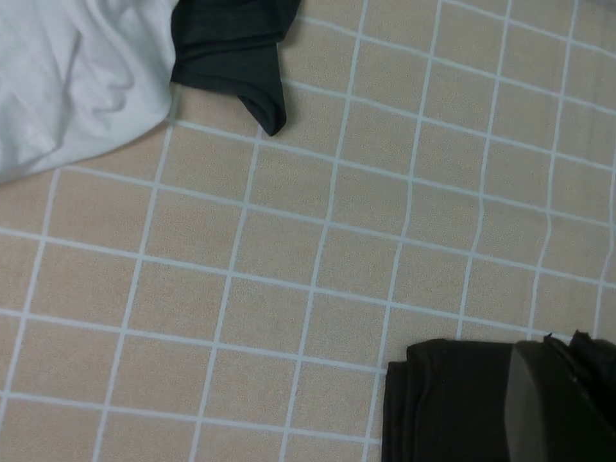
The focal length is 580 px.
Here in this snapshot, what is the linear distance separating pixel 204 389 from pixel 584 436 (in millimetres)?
264

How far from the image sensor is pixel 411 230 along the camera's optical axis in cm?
34.7

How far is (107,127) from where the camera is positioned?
1.018 ft

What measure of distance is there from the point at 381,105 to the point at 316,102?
40mm

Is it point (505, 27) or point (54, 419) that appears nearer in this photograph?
point (54, 419)

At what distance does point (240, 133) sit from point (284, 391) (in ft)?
0.481

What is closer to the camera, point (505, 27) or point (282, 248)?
point (282, 248)

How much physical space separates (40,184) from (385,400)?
22.0cm

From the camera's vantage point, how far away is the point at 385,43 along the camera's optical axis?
35.3 centimetres

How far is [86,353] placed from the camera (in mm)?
304

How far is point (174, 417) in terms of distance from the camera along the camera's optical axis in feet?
1.017

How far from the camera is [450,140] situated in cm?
35.7

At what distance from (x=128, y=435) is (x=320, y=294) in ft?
0.406

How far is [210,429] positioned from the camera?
12.34 inches

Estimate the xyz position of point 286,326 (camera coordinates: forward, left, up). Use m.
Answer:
(0.326, 0.012, -0.054)

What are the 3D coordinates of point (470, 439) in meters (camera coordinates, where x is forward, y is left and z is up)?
(0.338, -0.096, -0.124)

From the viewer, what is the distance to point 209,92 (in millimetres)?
328

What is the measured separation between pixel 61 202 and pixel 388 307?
0.613ft

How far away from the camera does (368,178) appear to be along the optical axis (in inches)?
13.54

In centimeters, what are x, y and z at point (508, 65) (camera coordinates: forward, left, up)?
(37.1, -13.0, 10.7)

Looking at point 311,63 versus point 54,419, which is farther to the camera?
point 311,63
